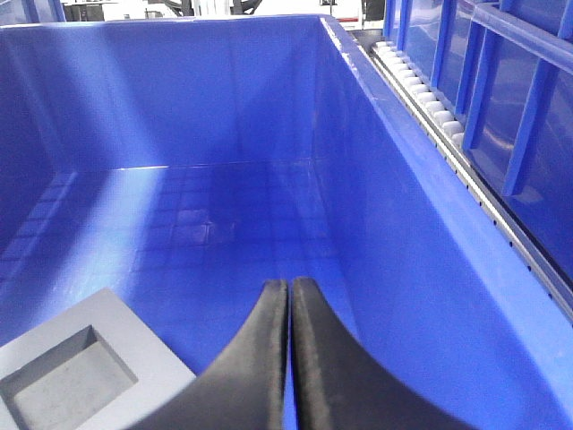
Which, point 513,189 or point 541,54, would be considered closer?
point 541,54

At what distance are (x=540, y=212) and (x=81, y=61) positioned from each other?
1.571 ft

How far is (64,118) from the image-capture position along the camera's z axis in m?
0.50

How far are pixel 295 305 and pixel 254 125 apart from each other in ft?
1.44

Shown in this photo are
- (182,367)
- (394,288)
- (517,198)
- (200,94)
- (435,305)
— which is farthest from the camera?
(200,94)

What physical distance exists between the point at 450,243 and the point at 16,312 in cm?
34.0

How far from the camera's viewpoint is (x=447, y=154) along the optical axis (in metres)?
0.57

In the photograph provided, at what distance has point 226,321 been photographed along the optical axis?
343 millimetres

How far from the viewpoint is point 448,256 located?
0.17 meters

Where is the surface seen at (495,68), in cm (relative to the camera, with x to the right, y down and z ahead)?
(22.7, -14.2, 48.3)

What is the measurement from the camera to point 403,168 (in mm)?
222

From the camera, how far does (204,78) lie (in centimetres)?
48.7

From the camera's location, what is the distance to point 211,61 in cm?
47.7

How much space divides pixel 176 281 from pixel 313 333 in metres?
0.31

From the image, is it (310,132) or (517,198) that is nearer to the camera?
(517,198)

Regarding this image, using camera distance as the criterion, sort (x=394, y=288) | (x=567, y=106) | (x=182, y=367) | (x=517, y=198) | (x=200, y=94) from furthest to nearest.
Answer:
(x=200, y=94), (x=517, y=198), (x=567, y=106), (x=394, y=288), (x=182, y=367)

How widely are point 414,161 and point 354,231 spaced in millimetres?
127

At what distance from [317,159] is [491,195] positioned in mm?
194

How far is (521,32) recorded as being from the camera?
16.29 inches

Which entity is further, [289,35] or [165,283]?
[289,35]

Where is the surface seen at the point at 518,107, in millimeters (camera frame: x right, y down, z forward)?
(230, -92, 441)

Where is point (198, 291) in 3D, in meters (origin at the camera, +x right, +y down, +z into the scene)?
(-0.073, 0.076, 0.370)

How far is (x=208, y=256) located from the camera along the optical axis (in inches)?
16.02
